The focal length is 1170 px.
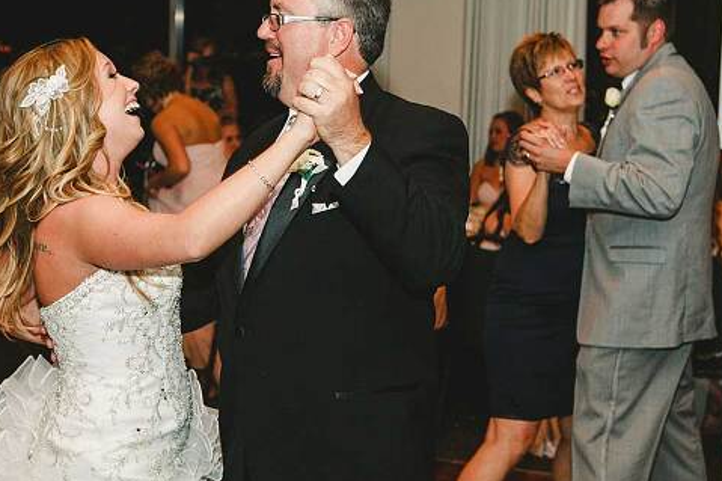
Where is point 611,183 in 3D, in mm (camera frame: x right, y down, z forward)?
(663, -152, 3103)

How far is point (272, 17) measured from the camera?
6.94ft

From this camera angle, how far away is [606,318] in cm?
320

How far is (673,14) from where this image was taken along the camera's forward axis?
8389 millimetres

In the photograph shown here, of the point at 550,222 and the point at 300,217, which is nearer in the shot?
the point at 300,217

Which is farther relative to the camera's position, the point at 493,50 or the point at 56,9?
the point at 56,9

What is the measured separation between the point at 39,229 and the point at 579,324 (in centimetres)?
167

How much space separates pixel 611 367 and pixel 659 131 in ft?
2.15

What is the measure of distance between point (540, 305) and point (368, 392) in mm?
1601

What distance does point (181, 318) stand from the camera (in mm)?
2400

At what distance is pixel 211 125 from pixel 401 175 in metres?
4.32

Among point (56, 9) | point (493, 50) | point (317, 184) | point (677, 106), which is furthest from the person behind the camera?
point (56, 9)

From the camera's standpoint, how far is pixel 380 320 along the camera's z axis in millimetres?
2090

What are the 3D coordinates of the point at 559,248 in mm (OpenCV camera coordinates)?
(616, 23, 3633)

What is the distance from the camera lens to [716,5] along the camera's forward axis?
8221mm

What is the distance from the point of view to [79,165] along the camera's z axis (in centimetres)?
217

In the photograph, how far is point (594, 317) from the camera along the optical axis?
3.24 metres

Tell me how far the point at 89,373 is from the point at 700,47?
6929 mm

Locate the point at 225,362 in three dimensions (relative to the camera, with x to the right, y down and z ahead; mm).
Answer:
(-253, 227, 2180)

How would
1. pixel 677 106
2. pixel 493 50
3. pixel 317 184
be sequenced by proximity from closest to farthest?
pixel 317 184
pixel 677 106
pixel 493 50

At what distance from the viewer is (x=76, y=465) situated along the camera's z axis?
2.24 metres

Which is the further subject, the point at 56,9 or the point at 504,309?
the point at 56,9

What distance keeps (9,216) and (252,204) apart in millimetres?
643
